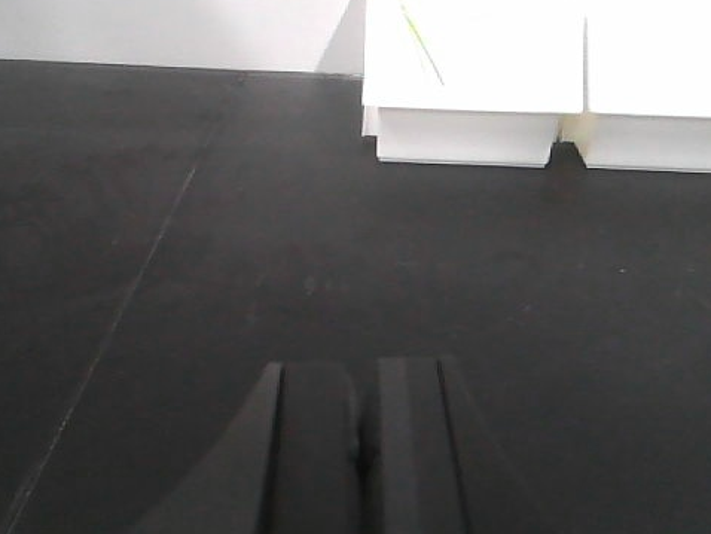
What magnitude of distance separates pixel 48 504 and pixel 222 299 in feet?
0.473

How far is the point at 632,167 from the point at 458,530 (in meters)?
0.529

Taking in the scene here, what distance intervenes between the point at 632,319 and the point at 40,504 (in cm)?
30.1

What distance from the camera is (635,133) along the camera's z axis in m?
0.533

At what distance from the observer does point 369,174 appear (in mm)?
540

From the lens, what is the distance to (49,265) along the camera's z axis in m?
0.433

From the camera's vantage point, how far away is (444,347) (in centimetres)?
37.9

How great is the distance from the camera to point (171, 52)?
731 millimetres

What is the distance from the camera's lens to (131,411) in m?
0.337

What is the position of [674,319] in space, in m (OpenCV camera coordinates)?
(0.174, 0.028, 0.403)

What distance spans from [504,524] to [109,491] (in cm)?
25.8

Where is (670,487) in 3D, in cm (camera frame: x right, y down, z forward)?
(13.0, 9.1, 30.9)

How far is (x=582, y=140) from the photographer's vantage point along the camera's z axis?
555 mm

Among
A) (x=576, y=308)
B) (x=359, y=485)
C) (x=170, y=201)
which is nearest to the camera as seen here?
(x=359, y=485)

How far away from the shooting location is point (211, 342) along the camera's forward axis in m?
0.378

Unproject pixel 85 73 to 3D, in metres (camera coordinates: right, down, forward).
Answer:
(-0.262, -0.188, 0.708)

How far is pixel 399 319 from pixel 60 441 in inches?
6.90

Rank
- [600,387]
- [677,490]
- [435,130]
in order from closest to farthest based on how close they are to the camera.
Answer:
[677,490] < [600,387] < [435,130]

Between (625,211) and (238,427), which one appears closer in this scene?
(238,427)

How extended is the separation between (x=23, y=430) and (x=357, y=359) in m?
0.155

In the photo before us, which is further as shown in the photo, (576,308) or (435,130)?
(435,130)

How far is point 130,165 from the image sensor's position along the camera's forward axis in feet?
1.787

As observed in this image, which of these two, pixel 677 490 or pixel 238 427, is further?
pixel 677 490
